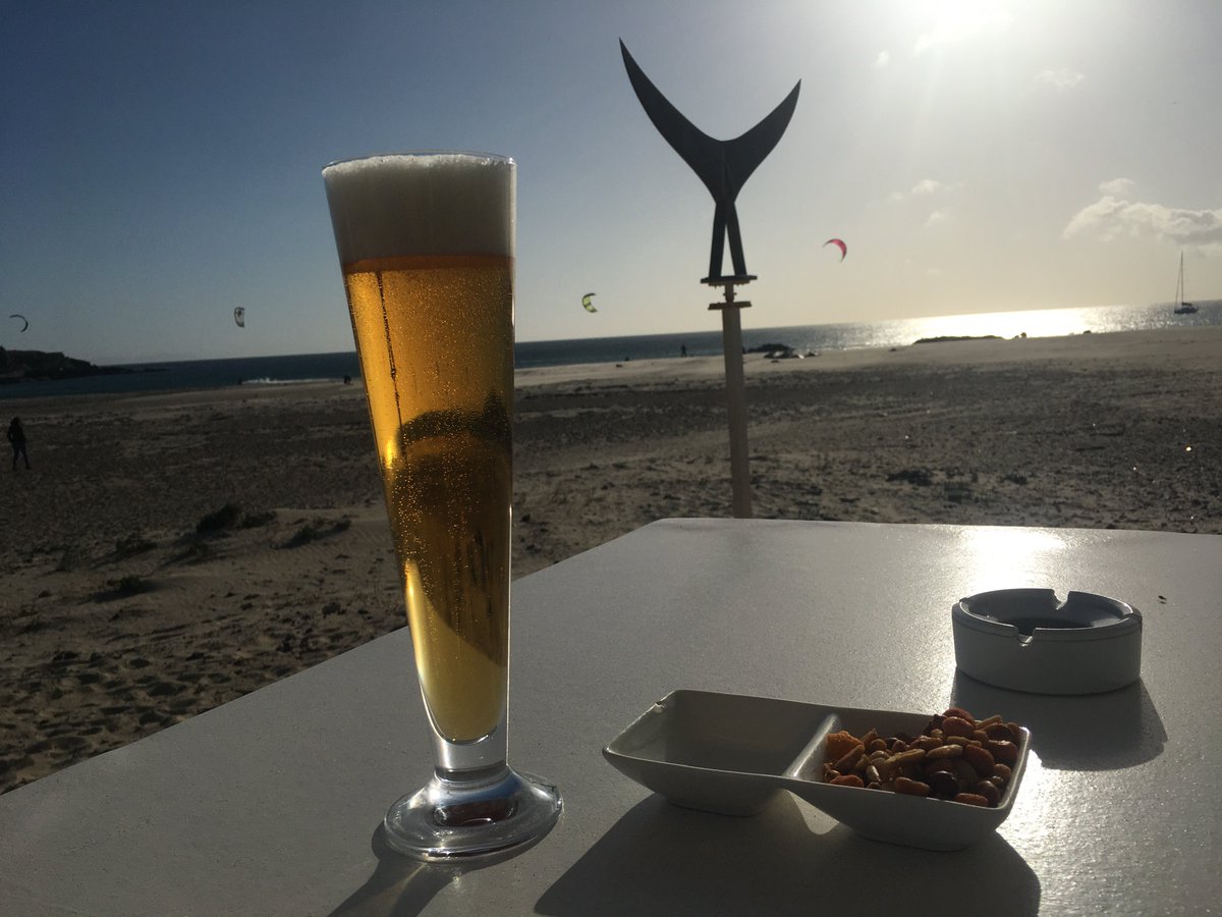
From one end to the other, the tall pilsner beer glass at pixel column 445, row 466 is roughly 9.3 inches.
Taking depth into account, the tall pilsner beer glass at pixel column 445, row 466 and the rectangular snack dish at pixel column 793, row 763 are 6.0 inches apart.
